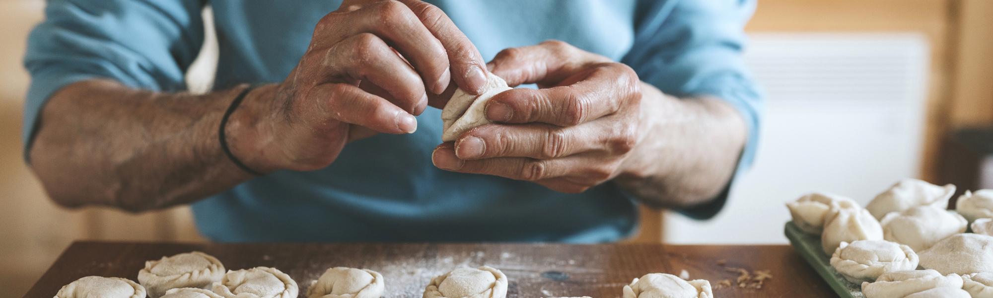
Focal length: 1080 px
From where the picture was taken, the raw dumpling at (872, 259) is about 70.3 centimeters away.
